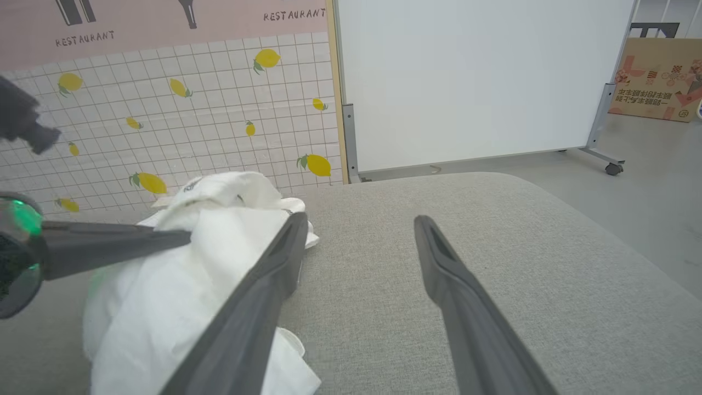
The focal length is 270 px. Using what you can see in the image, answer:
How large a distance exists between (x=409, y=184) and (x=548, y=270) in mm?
235

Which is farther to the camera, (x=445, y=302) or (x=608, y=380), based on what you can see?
(x=608, y=380)

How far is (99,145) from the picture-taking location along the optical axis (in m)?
0.856

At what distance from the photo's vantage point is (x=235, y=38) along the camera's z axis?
76.1 centimetres

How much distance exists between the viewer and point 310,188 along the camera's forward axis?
474 millimetres

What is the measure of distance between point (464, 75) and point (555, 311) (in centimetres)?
101.5

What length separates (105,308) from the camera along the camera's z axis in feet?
0.565

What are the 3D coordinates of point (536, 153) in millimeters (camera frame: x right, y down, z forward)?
(853, -196, 1241)

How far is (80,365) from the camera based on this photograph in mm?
214

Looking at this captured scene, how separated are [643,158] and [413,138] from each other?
41.19 inches

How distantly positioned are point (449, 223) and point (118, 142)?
3.425 feet

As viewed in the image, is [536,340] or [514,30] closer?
[536,340]

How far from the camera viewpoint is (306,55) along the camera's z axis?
80.0 cm

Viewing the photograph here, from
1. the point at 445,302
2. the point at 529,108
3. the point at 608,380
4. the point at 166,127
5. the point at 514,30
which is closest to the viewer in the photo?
the point at 445,302

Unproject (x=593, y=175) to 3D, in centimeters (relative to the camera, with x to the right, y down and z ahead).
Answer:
(99.1, -8.4, 108.7)

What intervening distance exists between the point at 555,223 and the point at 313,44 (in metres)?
0.752

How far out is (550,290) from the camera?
0.255 m

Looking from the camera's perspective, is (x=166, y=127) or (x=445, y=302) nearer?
(x=445, y=302)

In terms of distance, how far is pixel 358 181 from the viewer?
45.24 inches

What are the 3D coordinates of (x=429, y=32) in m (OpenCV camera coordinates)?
(0.278, -0.582, 0.954)

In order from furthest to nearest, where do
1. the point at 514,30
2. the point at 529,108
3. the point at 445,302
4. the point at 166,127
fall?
the point at 529,108
the point at 514,30
the point at 166,127
the point at 445,302

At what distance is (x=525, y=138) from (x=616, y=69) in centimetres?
43.8

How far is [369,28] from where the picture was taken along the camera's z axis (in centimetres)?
93.1
